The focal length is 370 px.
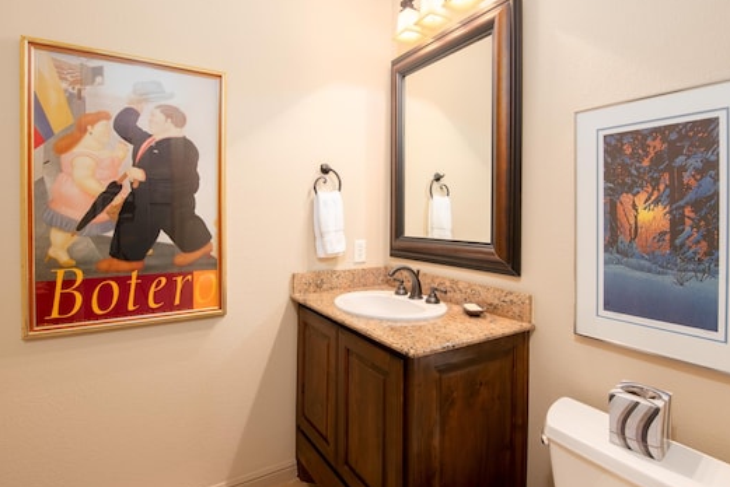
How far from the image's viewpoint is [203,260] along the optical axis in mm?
1631

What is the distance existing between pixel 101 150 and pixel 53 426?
1056 mm

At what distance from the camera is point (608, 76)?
1.18m

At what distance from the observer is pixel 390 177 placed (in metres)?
2.11

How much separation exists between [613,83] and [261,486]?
7.24 feet

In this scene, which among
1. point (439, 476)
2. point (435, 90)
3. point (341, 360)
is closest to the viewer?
point (439, 476)

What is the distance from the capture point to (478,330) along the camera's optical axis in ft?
4.44

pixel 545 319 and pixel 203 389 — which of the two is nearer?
pixel 545 319

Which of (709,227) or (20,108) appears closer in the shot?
(709,227)

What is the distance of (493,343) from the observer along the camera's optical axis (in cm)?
136

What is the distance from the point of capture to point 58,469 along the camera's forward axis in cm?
144

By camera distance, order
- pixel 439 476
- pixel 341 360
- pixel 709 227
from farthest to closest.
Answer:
pixel 341 360
pixel 439 476
pixel 709 227

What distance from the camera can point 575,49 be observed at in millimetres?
1266

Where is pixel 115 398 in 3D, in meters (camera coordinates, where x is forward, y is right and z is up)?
(1.52, -1.00, -0.62)

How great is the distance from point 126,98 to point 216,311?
0.95 metres

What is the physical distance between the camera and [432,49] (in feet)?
5.73

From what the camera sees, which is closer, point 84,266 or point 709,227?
point 709,227

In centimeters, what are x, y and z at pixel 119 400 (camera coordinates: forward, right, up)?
(152, -99, -63)

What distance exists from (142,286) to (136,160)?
510mm

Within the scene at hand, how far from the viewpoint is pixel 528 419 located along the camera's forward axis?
1.48 m

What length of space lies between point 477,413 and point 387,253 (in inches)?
39.5

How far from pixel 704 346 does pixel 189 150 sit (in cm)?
185

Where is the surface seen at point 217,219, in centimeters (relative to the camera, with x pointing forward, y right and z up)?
(164, -65, 11)
